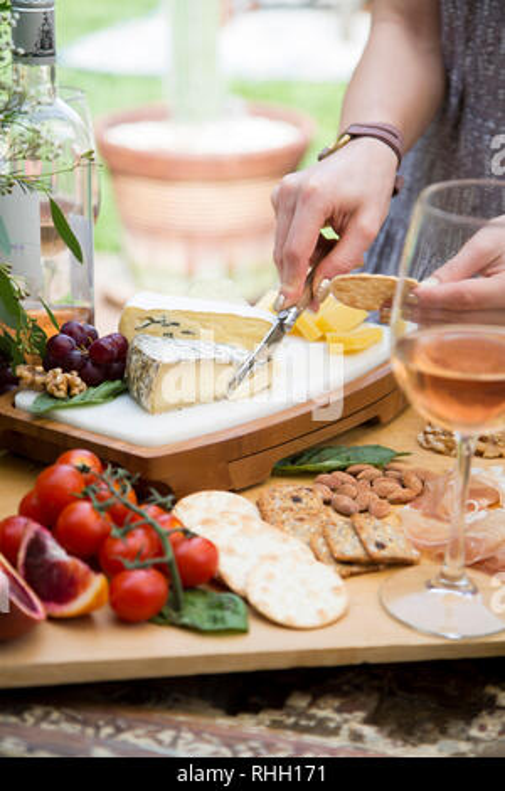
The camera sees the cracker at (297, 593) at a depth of 1.022 m.
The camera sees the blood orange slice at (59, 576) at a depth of 0.997 m.
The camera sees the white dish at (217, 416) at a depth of 1.169 m.
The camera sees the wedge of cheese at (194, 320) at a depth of 1.277 m.
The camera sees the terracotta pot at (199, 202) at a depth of 2.366 m.
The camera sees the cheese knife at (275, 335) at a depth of 1.247 m.
